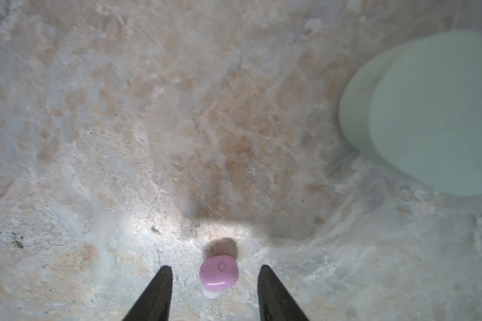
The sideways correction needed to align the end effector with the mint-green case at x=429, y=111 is 7.0cm right.
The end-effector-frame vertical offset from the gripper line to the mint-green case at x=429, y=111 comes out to 7.4cm up.
